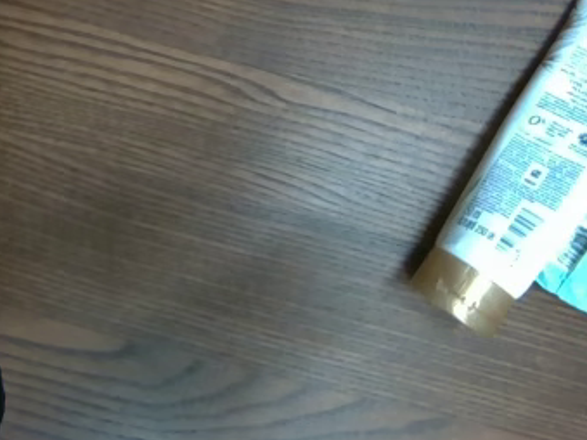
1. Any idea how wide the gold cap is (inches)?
approximately 1.0 inches
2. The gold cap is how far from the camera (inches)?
approximately 10.7 inches
